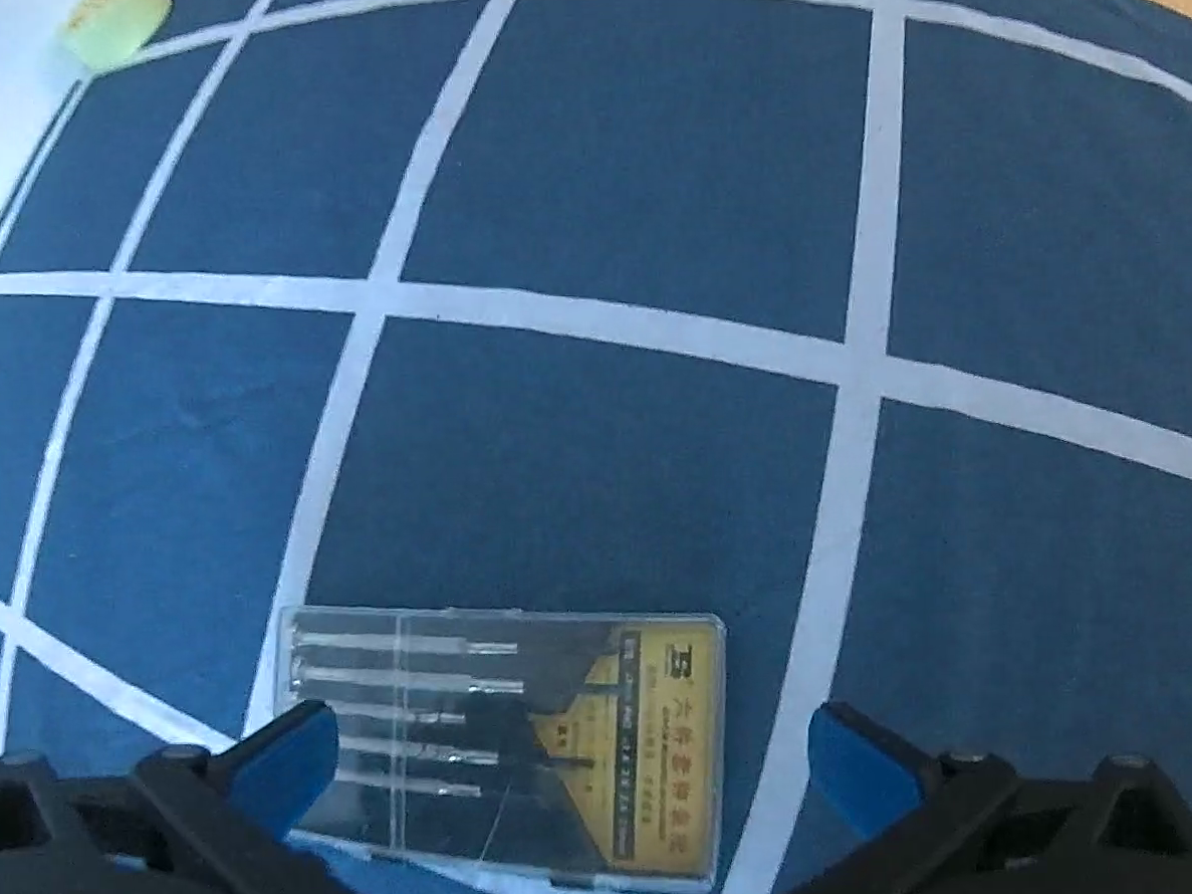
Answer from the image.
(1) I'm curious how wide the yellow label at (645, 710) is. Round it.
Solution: 4 cm
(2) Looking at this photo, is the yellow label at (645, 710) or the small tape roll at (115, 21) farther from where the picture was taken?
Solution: The small tape roll
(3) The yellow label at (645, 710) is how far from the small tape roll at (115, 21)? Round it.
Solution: 46 cm
